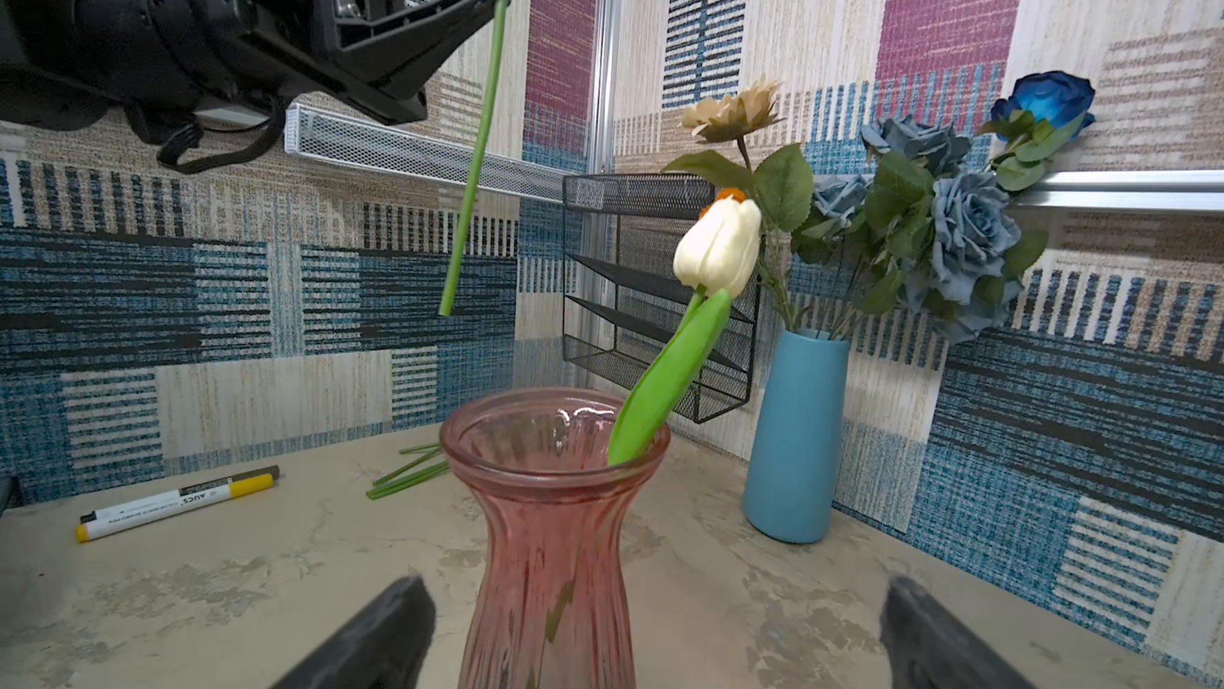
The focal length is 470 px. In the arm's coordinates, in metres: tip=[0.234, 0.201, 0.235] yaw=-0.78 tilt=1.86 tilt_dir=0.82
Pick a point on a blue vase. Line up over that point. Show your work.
Blue vase: pixel (797, 437)
Spot straight below the gripper: below the picture
Offset right in the picture ≈ 0.168 m
Offset up in the picture ≈ 0.387 m
Picture right, in the arm's axes = (cos(yaw), sin(yaw)) = (cos(-0.78), sin(-0.78)) = (0.711, -0.703)
Picture up, in the arm's axes = (-sin(yaw), cos(yaw)) = (0.703, 0.711)
Move = offset right × picture right + offset up × picture up = 0.168 × (0.711, -0.703) + 0.387 × (0.703, 0.711) = (0.392, 0.157) m
Goal = tip + move = (0.234, 0.201) + (0.392, 0.157) = (0.626, 0.358) m
Length of the move = √(0.392² + 0.157²) = 0.422 m
Lined up before moving (within 0.02 m)? 0.422 ≥ 0.02, so no
